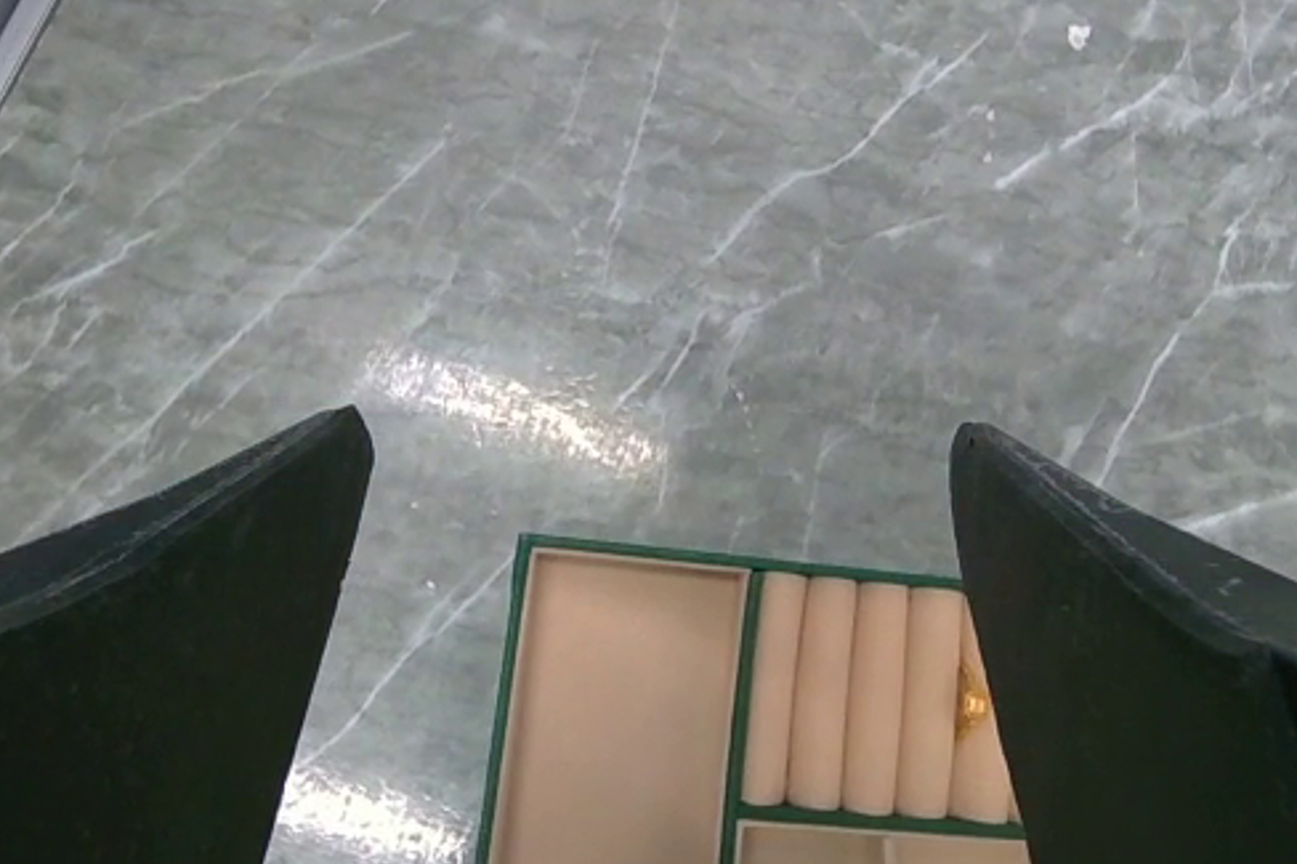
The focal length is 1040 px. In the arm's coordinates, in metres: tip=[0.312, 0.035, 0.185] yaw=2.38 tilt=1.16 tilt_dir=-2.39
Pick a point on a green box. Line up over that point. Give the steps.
Green box: at (620, 828)
Where the gripper would land: (600, 525)
Gap right in the picture ≈ 0.009 m
Gap up in the picture ≈ -0.084 m
Picture right, in the arm's axes = (cos(yaw), sin(yaw)) = (cos(2.38), sin(2.38)) = (-0.724, 0.690)
Picture up, in the arm's axes = (-sin(yaw), cos(yaw)) = (-0.690, -0.724)
Move = gap right × picture right + gap up × picture up = 0.009 × (-0.724, 0.690) + (-0.084) × (-0.690, -0.724) = (0.051, 0.067) m
Target = tip + move = (0.312, 0.035) + (0.051, 0.067) = (0.363, 0.102) m
Distance to move = √(0.051² + 0.067²) = 0.084 m
Lined up to begin with (within 0.02 m)? 0.084 ≥ 0.02, so no
